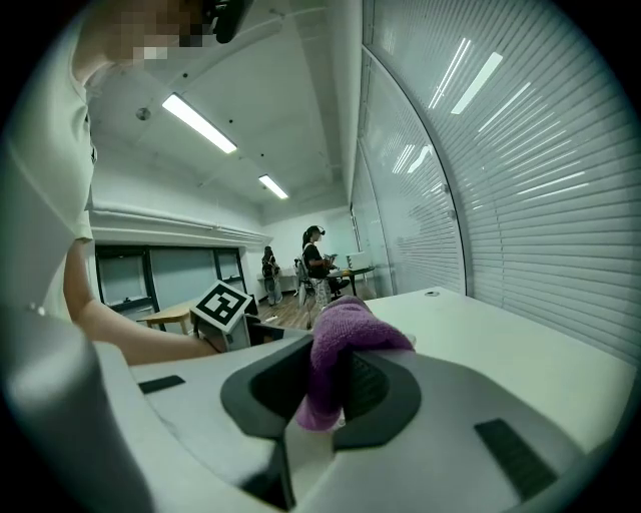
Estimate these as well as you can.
Operator: From the camera, how far is point 236,161? Tell me briefly.
Robot: Point 236,161 sits about 8.4 ft away.
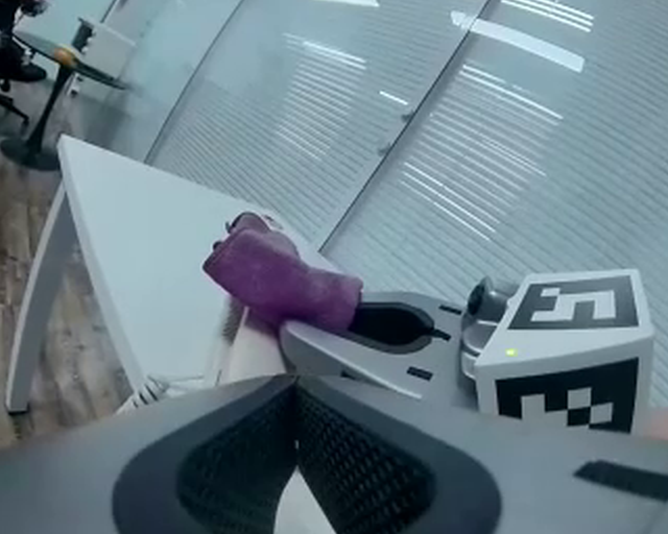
Operator: From the camera, how far is point 499,59? Tell me briefly.
Robot: Point 499,59 sits about 2.2 ft away.
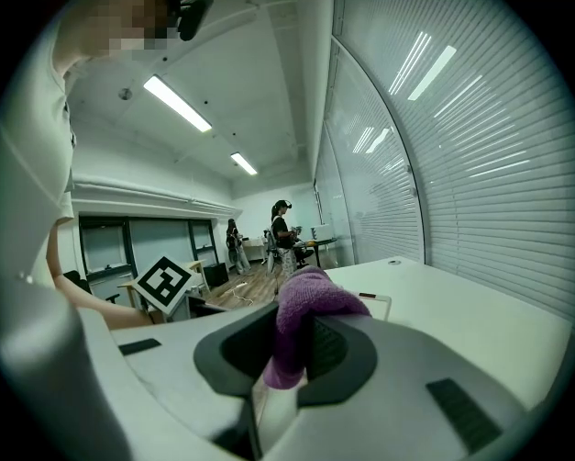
Operator: From the camera, how far is point 215,231? Tell me briefly.
Robot: Point 215,231 sits about 13.6 ft away.
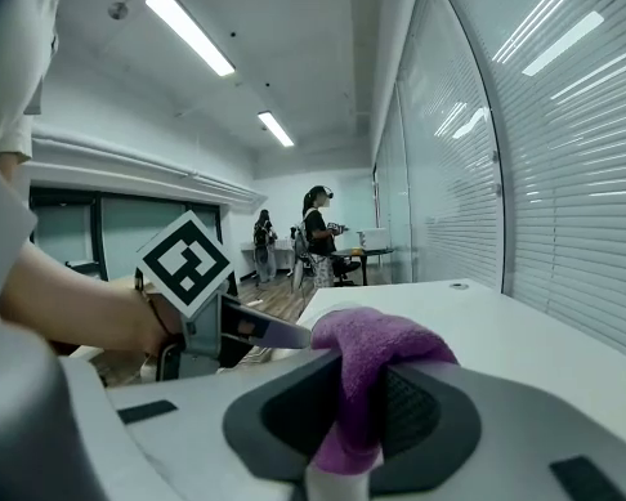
Operator: From the camera, how far is point 260,238? Tell me briefly.
Robot: Point 260,238 sits about 13.5 ft away.
